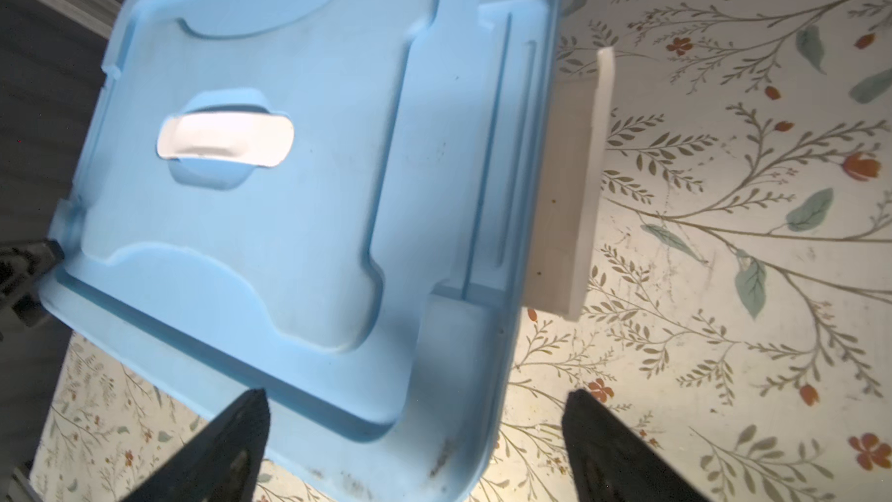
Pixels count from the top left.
Aligning the TCP with the blue lid requires a shift to the left.
The approach-axis offset between the TCP and the blue lid is 0.052 metres.
